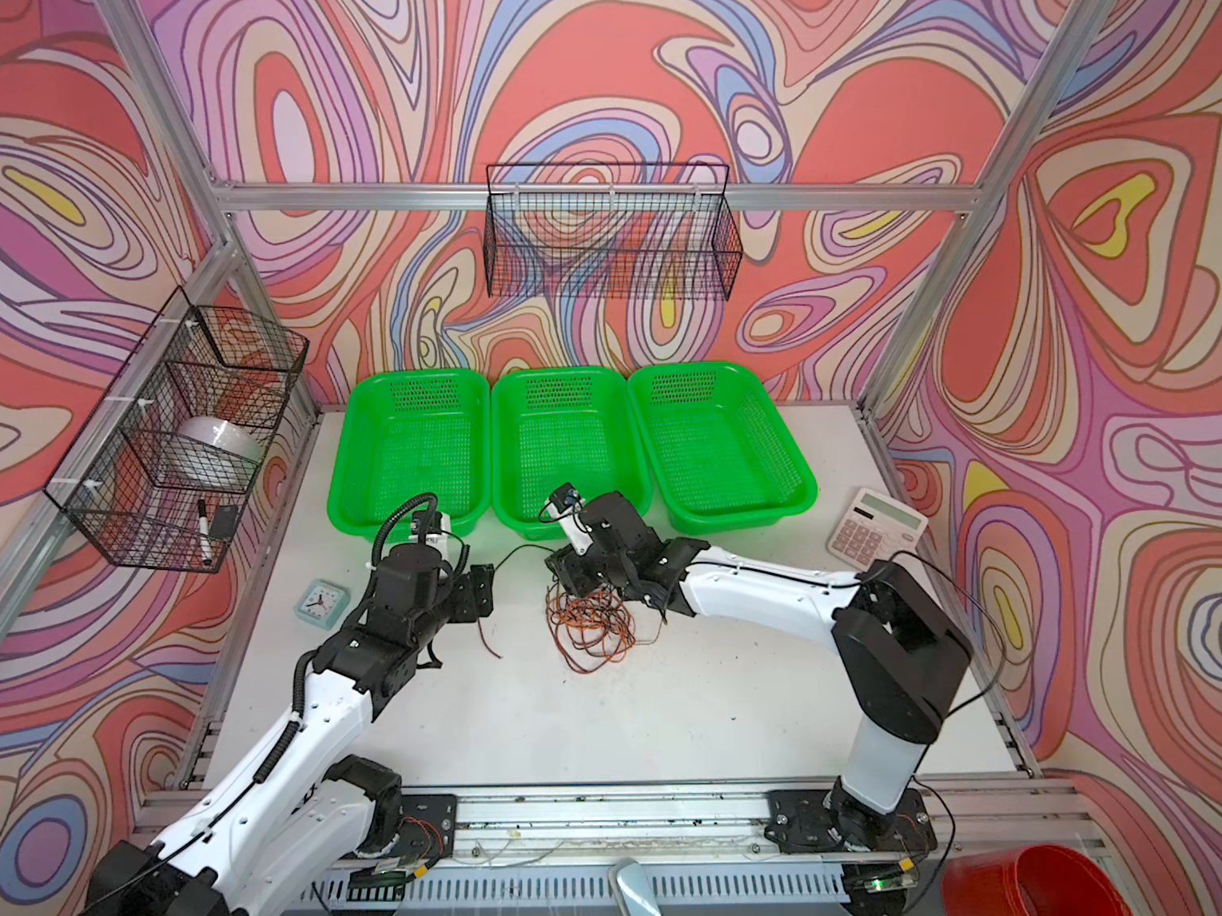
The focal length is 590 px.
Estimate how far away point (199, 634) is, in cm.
88.0
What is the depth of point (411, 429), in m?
1.194
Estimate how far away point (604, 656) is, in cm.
88.5
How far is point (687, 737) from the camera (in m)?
0.822
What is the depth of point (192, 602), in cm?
86.1
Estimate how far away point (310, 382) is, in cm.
121.8
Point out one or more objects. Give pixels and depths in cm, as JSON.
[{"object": "small green alarm clock", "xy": [320, 603], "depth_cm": 91.9}]
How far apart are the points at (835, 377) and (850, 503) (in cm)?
33.1
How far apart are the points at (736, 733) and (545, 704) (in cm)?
27.5
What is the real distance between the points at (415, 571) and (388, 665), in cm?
9.5
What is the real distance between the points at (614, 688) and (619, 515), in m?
0.332
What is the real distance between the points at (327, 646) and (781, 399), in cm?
105.7
